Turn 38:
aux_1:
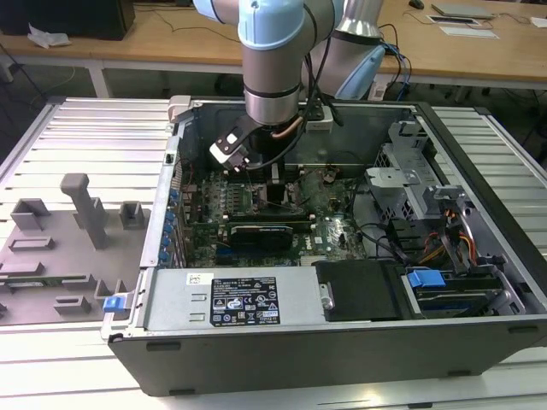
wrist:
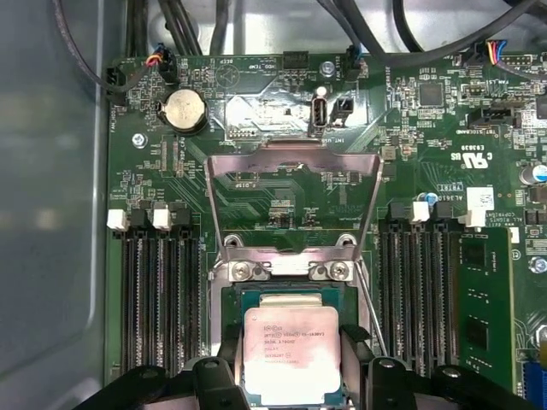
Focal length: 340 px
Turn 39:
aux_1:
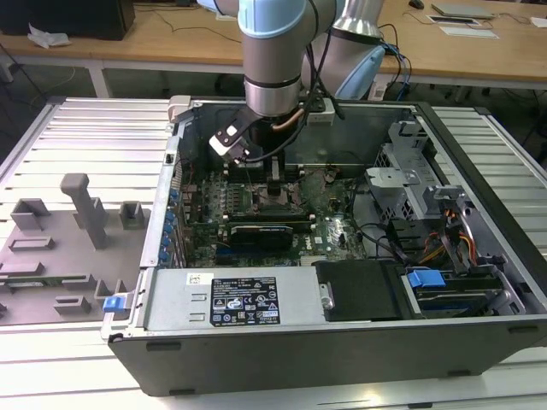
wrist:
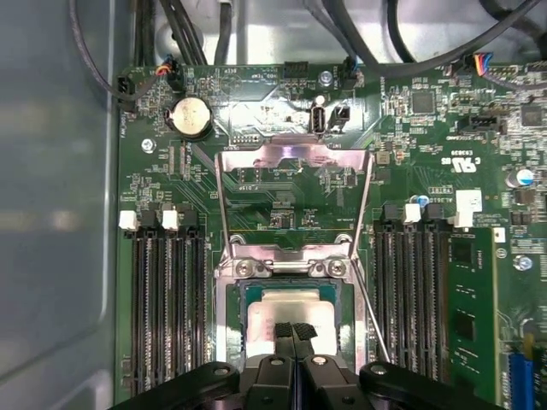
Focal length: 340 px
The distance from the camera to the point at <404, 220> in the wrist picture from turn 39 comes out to 0.160 metres.
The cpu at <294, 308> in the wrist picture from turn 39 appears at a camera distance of 0.166 metres.
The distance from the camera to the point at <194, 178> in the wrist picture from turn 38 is 0.168 metres.
